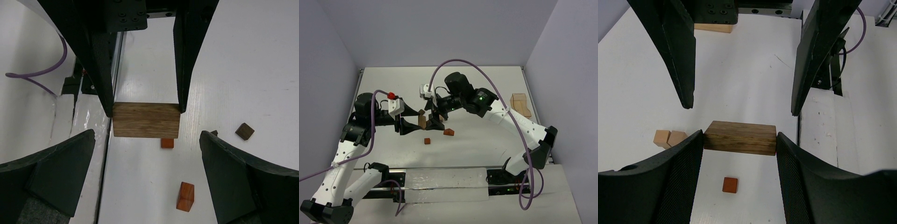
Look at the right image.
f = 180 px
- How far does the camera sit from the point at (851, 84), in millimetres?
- 561 millimetres.
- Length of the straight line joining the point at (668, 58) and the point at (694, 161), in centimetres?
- 7.2 centimetres.
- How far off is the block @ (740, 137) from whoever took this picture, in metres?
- 0.145 metres.
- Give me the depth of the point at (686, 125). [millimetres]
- 479 millimetres.
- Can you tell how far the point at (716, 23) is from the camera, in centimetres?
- 15.8 centimetres.
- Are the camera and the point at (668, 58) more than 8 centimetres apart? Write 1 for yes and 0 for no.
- 1
